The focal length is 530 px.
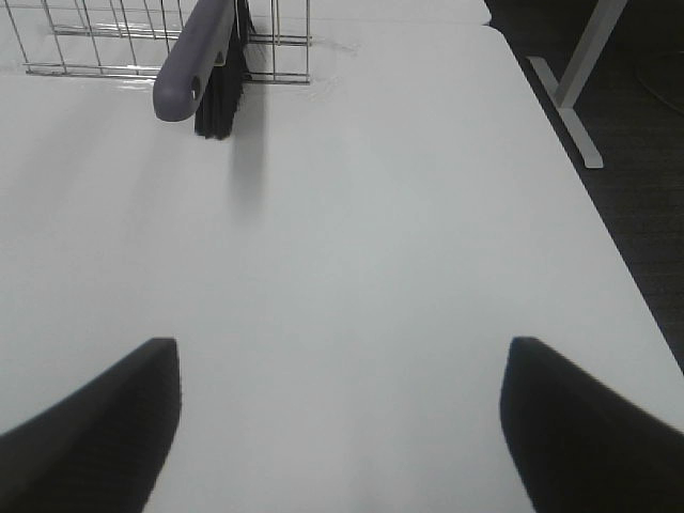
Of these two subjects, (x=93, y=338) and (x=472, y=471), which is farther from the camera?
(x=93, y=338)

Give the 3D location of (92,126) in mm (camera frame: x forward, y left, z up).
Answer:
(513, 237, 106)

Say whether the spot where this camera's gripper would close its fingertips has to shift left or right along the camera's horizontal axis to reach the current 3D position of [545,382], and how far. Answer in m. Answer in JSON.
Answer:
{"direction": "right", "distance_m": 0.038}

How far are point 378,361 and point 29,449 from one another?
0.319 m

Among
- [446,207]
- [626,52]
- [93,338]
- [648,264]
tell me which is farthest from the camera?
[626,52]

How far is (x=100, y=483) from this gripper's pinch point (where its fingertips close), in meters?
0.053

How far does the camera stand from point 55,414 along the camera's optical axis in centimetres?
8.3

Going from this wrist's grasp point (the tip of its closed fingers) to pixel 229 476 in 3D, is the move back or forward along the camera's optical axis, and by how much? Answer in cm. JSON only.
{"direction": "forward", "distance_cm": 20.2}

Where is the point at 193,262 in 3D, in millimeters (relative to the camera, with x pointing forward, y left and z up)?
(421, 117, -19)

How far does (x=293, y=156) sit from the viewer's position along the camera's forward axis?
513 mm

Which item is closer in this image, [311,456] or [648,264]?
[311,456]

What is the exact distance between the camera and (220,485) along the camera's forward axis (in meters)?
0.318

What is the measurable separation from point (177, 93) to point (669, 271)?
4.750 feet

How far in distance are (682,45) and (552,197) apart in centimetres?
224.3

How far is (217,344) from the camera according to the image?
37.7 centimetres

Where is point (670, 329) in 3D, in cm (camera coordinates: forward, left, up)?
(129.1, -78.4, -22.0)

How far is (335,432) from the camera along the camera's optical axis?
34.4 cm

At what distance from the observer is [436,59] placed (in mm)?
649

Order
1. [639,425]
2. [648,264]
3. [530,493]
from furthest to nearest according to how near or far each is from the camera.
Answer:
[648,264]
[530,493]
[639,425]

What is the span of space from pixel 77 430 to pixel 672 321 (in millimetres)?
1498

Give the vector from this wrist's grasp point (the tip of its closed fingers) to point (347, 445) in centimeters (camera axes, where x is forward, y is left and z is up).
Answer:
(21.9, -0.3, -10.0)

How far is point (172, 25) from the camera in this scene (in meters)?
0.640

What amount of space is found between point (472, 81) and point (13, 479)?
627 millimetres

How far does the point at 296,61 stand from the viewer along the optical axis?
24.29 inches

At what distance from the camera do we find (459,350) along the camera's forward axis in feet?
1.282

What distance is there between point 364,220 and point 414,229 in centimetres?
4.3

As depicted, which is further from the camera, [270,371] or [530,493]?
[270,371]
